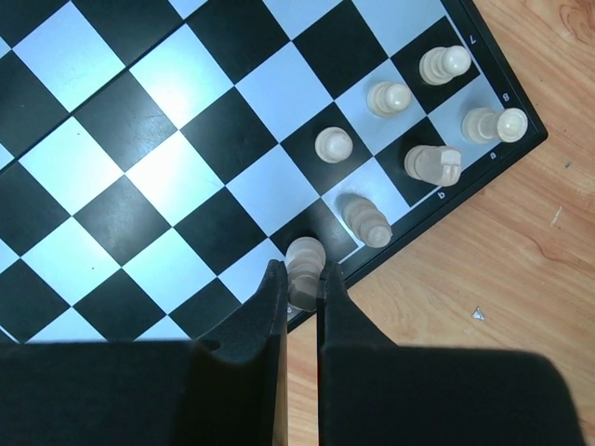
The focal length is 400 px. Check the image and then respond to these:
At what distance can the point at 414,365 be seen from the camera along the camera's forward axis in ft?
0.104

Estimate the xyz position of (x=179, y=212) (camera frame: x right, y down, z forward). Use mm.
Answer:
(-54, -5, 189)

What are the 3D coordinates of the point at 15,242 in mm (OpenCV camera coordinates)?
(-128, 9, 189)

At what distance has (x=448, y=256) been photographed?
8.54 inches

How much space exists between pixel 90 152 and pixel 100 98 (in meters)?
0.024

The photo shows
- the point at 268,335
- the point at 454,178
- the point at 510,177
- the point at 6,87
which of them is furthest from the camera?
the point at 510,177

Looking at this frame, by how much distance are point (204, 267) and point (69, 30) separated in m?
0.115

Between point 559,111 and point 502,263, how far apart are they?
8.7 centimetres

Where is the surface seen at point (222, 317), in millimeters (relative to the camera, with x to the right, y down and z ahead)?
(-37, 47, 201)

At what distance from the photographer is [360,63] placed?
177mm

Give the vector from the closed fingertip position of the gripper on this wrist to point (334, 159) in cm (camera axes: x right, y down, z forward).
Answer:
(1.0, -4.5, 1.3)

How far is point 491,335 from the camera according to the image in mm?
229

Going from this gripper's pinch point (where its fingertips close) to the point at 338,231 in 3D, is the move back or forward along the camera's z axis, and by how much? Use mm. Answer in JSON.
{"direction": "forward", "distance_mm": 45}

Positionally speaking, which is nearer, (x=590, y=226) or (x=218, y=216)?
(x=218, y=216)

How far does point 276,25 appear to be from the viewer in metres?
0.172

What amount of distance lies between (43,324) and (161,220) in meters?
0.078

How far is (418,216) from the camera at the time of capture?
0.194 meters

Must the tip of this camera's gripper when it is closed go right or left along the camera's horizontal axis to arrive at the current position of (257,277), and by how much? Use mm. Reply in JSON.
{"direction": "left", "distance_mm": 24}

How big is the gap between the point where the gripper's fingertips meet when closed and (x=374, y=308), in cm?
8.8

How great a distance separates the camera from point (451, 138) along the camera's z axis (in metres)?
0.186

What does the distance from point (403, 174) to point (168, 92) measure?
4.42 inches

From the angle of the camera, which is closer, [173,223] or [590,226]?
[173,223]

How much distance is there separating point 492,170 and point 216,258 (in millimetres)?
141

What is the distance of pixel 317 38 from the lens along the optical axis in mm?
174

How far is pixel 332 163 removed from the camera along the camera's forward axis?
177mm

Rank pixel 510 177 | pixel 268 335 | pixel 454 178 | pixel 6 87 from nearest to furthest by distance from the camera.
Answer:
pixel 268 335 → pixel 454 178 → pixel 6 87 → pixel 510 177
